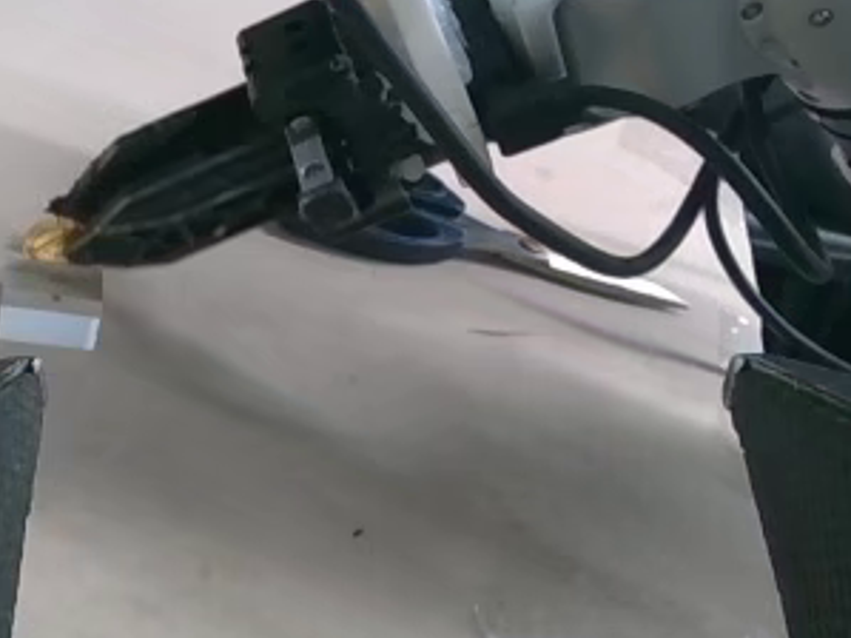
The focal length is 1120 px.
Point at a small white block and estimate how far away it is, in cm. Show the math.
Location: (46, 300)
Edge pixels: (1, 299), (100, 311)
Size in pixels = √((100 − 1)² + (311 − 299)²) = 100 px
Physical size ≈ 2.8 cm
Distance from the camera = focal length × physical size ÷ size in pixels = 1120 × 2.8 ÷ 100 = 31.4 cm
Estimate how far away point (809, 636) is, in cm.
8.8
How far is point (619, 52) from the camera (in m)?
0.284
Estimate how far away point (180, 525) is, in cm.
28.4
